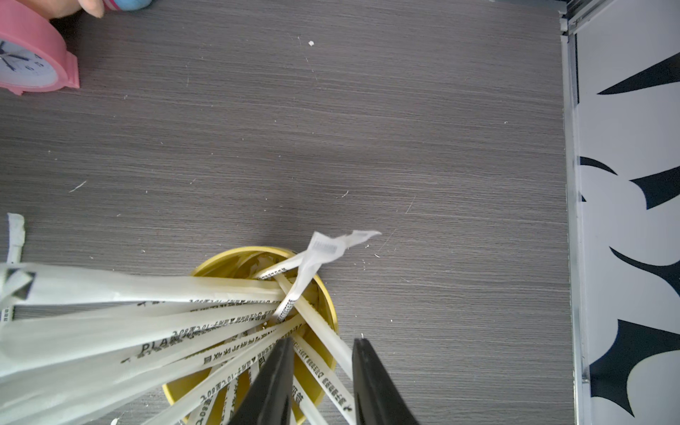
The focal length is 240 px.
pixel (x=104, y=85) distance from viewpoint ... 31.2 cm
pixel (x=286, y=179) camera distance ... 31.9 cm
straight-line distance pixel (x=67, y=186) to pixel (x=425, y=78) ... 49.6 cm
